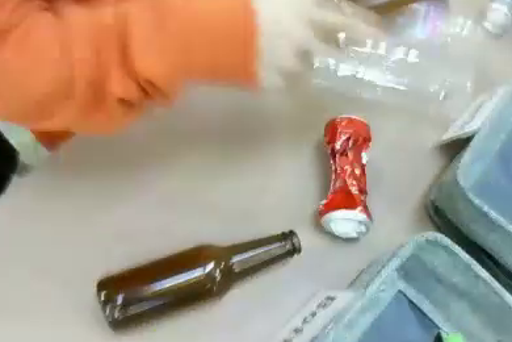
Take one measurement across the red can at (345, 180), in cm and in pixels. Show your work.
Real span ≈ 13.3 cm
Opposite edges: (345, 116), (345, 238)
Apparent span = 238 - 116 = 122 px
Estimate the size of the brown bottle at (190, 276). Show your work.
Real span ≈ 19.4 cm
Opposite edges: (101, 306), (299, 241)
Apparent span = √((299 - 101)² + (306 - 241)²) = 208 px
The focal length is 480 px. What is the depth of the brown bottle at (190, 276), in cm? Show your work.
Distance from the camera = focal length × real span / apparent span = 480 × 19.4 / 208 = 44.8 cm
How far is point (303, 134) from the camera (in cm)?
54.4
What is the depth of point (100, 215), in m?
0.473
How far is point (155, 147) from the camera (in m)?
0.509
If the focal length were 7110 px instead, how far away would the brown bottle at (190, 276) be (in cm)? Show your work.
Distance from the camera = focal length × real span / apparent span = 7110 × 19.4 / 208 = 663.1 cm
